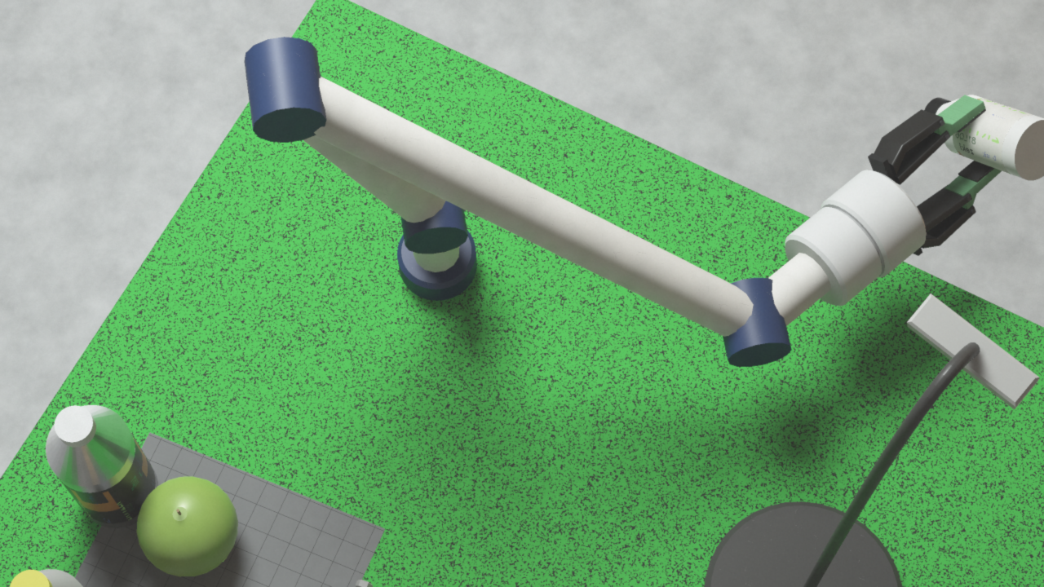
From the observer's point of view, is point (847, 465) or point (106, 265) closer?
point (847, 465)

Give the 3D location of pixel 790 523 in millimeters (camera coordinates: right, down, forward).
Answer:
(228, 196, 1663)

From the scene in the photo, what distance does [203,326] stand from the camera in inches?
69.03

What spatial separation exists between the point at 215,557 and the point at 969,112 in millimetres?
736

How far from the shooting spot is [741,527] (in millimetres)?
1662

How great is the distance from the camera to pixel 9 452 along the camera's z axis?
8.478 ft

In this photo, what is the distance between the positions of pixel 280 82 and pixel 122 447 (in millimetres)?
354

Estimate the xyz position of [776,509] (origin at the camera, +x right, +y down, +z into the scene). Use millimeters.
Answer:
(217, 185, 1668)

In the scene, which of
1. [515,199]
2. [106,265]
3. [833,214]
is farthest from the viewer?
[106,265]

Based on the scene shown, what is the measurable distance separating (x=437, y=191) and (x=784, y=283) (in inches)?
12.58

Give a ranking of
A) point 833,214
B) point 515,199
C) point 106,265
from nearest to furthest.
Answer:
point 515,199, point 833,214, point 106,265

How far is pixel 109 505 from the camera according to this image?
1.621 m

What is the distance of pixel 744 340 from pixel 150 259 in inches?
21.83

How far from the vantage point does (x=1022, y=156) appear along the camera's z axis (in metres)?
1.638

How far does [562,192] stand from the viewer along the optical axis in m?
1.802

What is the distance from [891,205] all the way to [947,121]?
0.099 metres

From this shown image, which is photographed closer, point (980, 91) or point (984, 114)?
point (984, 114)

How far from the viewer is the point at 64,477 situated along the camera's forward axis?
1565 mm

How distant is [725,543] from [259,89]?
1.860 feet

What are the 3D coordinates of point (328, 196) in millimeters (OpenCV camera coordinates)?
(-178, -90, 1801)

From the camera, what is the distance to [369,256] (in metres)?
1.778

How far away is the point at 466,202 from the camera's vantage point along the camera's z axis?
1490 millimetres

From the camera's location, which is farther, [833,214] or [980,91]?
[980,91]
